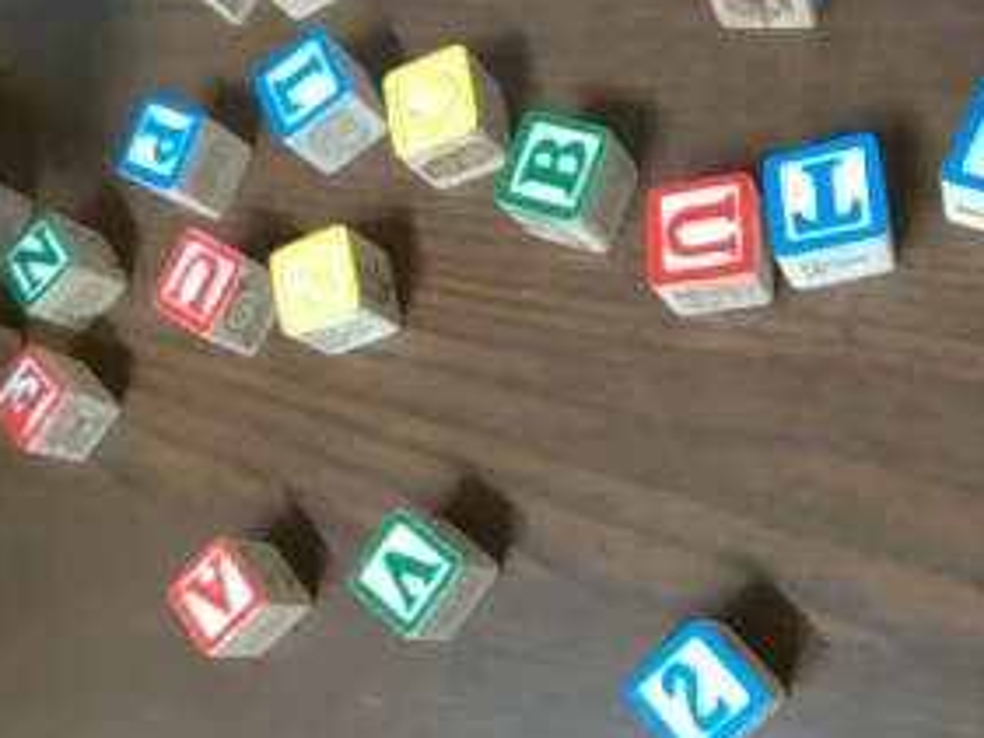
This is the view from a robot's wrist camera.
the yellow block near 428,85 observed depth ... 36.1 centimetres
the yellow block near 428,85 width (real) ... 2.9 centimetres
